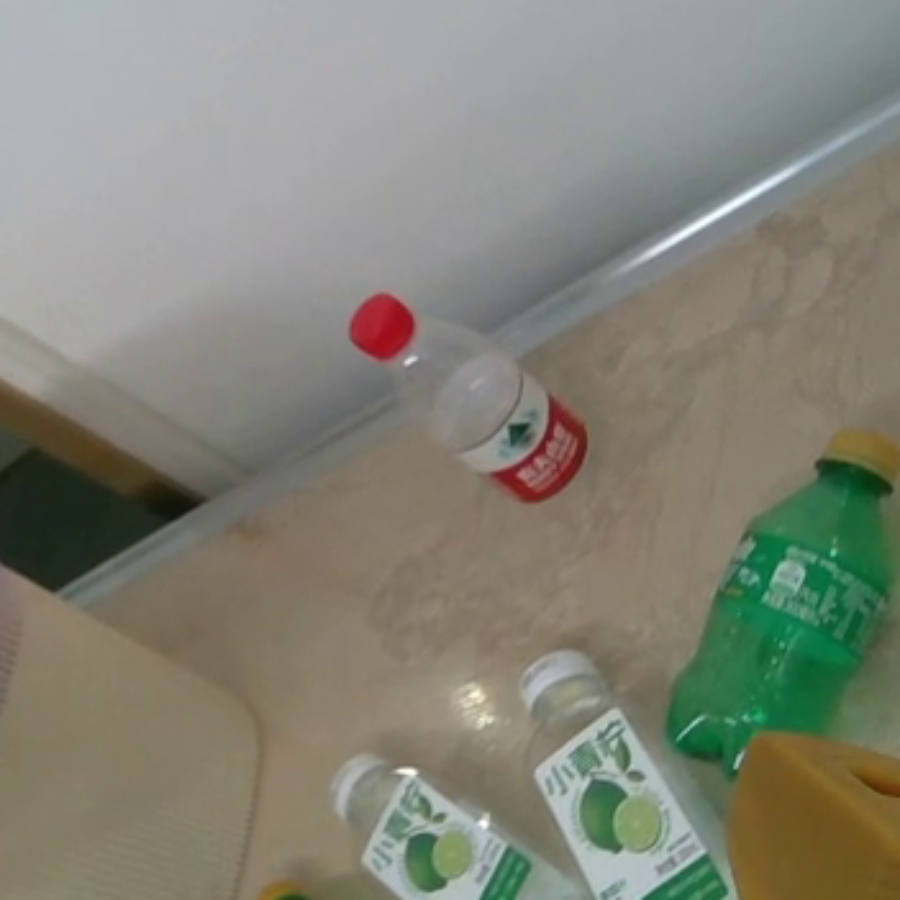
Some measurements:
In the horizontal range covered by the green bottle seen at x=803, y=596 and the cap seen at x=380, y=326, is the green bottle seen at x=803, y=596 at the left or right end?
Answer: right
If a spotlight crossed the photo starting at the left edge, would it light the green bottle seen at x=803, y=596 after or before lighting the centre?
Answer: after
